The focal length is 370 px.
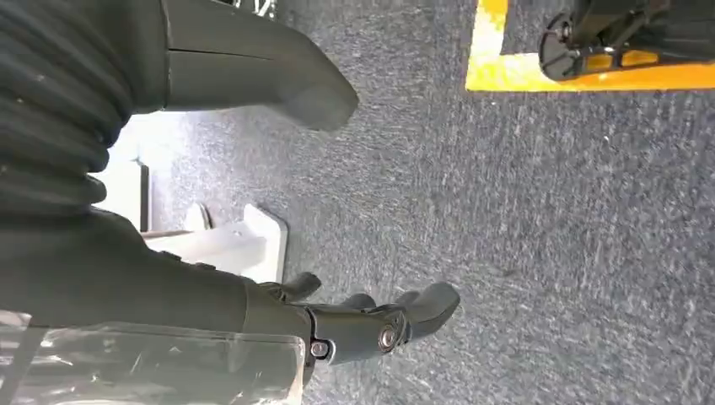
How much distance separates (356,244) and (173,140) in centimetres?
157.0

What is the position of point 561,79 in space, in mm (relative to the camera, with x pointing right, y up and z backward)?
(307, 189, -546)

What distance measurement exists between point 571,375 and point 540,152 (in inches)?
13.92

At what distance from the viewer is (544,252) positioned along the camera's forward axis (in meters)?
0.589

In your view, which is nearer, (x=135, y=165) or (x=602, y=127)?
(x=602, y=127)

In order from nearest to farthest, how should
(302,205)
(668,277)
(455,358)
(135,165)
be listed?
(668,277), (455,358), (302,205), (135,165)

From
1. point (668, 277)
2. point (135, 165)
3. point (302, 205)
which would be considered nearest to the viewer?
point (668, 277)

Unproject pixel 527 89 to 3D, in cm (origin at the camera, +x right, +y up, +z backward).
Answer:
(27.8, 19.0, -59.8)

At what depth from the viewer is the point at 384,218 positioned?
85.3cm

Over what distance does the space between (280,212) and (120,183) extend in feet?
6.333

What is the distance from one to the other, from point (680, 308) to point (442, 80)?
51.6 centimetres

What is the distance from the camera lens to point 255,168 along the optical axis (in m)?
1.308

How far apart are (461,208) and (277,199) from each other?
0.688m

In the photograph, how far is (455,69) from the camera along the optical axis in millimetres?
692

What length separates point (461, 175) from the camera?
0.695 meters

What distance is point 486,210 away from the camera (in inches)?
26.02

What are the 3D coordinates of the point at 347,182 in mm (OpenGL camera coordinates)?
(-27, 58, -941)

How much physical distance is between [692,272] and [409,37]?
0.623 metres

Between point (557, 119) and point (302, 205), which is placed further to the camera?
point (302, 205)

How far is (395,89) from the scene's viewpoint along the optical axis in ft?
2.639

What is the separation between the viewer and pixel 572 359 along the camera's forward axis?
1.839 feet

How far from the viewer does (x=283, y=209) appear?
118.0cm

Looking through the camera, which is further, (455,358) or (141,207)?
(141,207)
